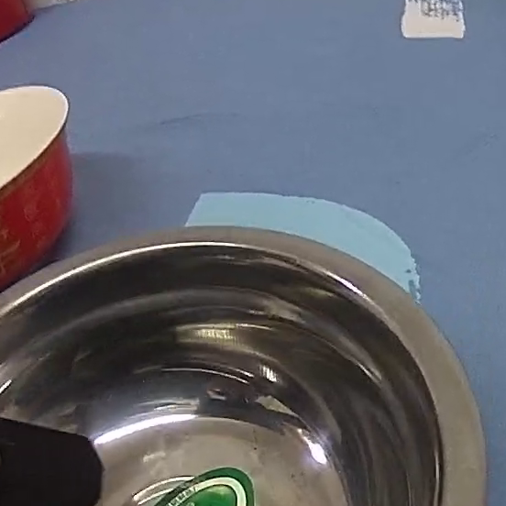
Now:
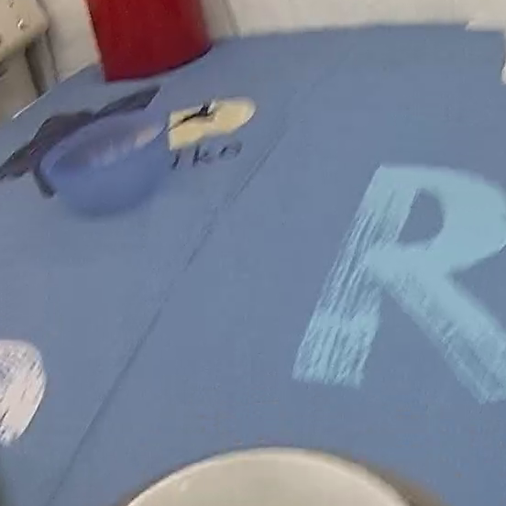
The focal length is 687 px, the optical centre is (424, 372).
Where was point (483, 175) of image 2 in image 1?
[372, 201]
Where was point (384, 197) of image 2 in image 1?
hidden
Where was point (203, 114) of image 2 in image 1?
out of view
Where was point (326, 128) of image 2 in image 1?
[138, 129]
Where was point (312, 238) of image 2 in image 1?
hidden
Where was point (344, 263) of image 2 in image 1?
hidden
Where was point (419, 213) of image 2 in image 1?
hidden
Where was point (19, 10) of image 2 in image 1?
out of view
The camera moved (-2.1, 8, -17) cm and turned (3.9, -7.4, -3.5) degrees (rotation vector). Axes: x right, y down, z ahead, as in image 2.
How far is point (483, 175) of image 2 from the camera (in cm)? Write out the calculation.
Same point in image 1: (372, 201)
Lens distortion: too large to triangulate
Depth ~ 43.2 cm
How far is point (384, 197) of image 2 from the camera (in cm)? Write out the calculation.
Same point in image 1: hidden, so can't triangulate
Depth ~ 42.0 cm
